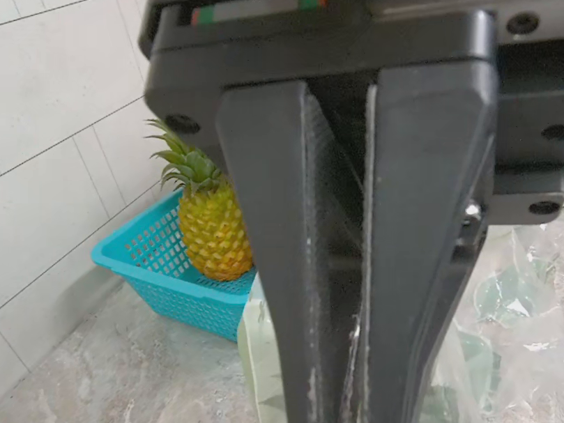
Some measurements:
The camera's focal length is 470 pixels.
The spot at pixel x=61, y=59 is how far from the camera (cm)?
66.7 centimetres
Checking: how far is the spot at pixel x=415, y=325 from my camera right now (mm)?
83 millimetres
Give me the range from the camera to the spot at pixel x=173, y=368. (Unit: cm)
55.4 centimetres
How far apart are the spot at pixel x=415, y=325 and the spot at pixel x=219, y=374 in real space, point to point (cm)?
48.3 centimetres
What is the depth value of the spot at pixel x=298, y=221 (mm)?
99 millimetres
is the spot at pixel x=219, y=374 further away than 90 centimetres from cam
no
